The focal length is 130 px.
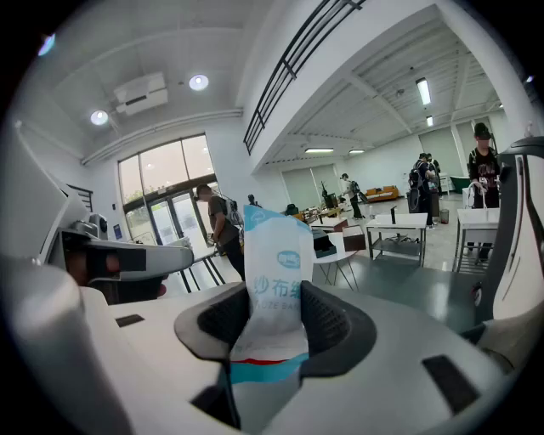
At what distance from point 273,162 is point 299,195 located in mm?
1833

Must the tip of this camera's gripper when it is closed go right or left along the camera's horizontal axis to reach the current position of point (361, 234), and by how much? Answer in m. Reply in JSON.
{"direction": "right", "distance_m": 0.521}

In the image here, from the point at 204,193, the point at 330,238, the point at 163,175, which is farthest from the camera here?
the point at 163,175

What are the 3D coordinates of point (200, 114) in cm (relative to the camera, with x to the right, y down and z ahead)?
(-253.8, -363.2, 335.5)

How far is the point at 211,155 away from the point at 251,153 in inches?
57.94

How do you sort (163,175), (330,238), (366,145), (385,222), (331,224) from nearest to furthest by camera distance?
1. (330,238)
2. (385,222)
3. (331,224)
4. (163,175)
5. (366,145)

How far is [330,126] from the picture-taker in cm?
290.3

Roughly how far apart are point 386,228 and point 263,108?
356.8 cm

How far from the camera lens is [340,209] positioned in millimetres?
5340

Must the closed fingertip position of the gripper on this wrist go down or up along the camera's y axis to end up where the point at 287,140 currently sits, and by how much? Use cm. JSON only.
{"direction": "up", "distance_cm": 209.0}

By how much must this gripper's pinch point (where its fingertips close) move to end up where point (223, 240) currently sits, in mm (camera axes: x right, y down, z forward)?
(-669, 233, 1537)

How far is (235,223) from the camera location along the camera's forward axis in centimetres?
173.8

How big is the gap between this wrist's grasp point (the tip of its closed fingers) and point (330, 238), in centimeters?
106.5

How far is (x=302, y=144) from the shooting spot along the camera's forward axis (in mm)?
3773

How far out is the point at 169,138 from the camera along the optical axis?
3.608 meters

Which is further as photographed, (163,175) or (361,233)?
(163,175)

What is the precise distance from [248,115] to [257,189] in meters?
2.666

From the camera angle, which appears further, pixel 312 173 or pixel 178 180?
pixel 312 173

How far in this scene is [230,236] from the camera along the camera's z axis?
1674mm

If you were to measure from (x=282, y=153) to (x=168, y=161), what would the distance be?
13.938 ft

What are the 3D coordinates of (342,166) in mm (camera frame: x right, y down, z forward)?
(3836, -3005, 6465)

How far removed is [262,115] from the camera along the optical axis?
9.432ft

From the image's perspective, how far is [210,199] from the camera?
1.577 m

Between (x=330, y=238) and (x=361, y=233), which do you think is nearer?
(x=361, y=233)

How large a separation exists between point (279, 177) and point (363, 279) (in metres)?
4.688

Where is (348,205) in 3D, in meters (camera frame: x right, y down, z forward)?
(3.519, -0.678, 5.616)

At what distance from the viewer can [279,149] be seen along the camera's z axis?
3806 mm
